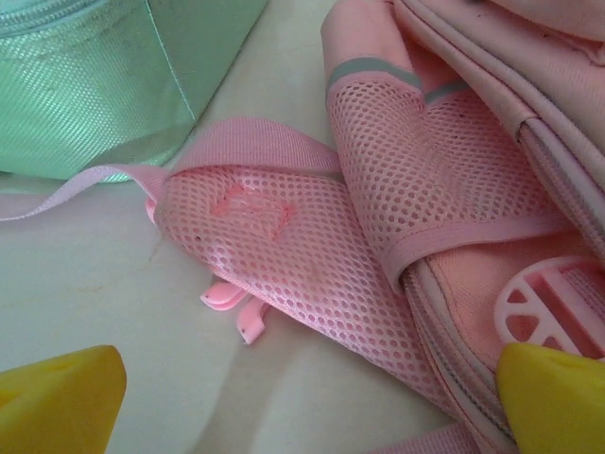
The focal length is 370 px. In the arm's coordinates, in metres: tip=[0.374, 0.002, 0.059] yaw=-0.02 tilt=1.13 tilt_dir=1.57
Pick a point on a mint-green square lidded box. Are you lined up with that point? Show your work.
Mint-green square lidded box: at (104, 75)
Where the gripper would land if lowered vertically: (317, 404)
Gap right in the picture ≈ -0.082 m
Gap up in the picture ≈ 0.111 m
Picture right, in the arm's axes = (cos(yaw), sin(yaw)) = (cos(-0.02), sin(-0.02)) = (1.000, -0.020)
Picture up, in the arm's axes = (-sin(yaw), cos(yaw)) = (0.020, 1.000)
Move = gap right · picture right + gap up · picture up = -0.082 · (1.000, -0.020) + 0.111 · (0.020, 1.000) = (-0.080, 0.113) m
New position = tip + move = (0.374, 0.002) + (-0.080, 0.113) = (0.294, 0.115) m
Length of the move = √((-0.080)² + 0.113²) = 0.138 m
Lined up (within 0.02 m)? 0.138 ≥ 0.02, so no
